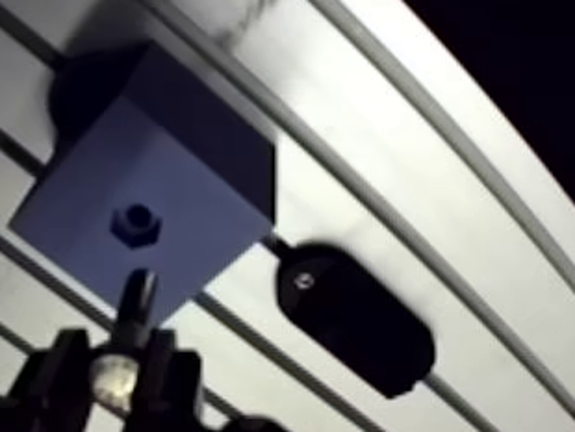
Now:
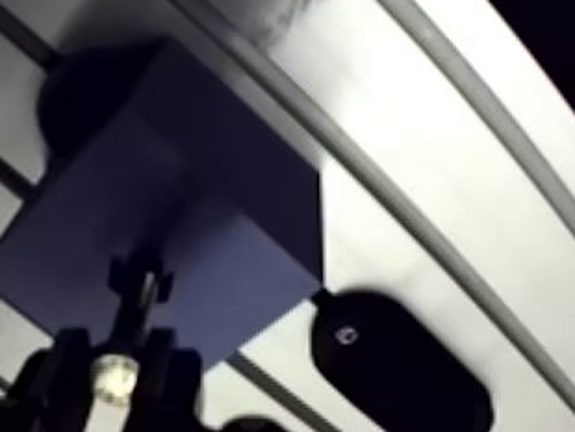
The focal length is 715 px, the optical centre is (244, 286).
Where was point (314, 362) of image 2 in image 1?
[278, 305]
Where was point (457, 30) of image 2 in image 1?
[381, 28]
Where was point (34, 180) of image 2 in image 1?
[44, 161]
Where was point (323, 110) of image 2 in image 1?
[277, 96]
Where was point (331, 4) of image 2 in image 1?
[279, 11]
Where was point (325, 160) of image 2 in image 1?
[279, 135]
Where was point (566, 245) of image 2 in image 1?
[486, 202]
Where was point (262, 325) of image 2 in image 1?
[223, 266]
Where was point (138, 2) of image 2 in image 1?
[127, 14]
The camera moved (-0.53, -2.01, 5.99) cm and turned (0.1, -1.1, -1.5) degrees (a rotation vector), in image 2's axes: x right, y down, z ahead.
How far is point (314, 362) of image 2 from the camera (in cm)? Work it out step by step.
Match in image 1: (278, 305)
Lens distortion: small
Corrected for the turn = (278, 305) rotated by (-0.1, 1.1, 1.5) degrees = (291, 307)
Disparity in y = 307 - 362 = -55 px
Pixels from centre = 307 - 286 = 21 px
Depth = (focal length * move down - pixels from centre * move ahead) / disparity = (715 * (-2.01) - 21 * 5.99) / (-55) = (-1437.15 - 125.79) / (-55) = -1562.94 / (-55) = 28.4 cm
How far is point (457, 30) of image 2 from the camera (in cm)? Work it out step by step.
Match in image 1: (381, 28)
Lens distortion: too large to triangulate
Depth: about 22.0 cm
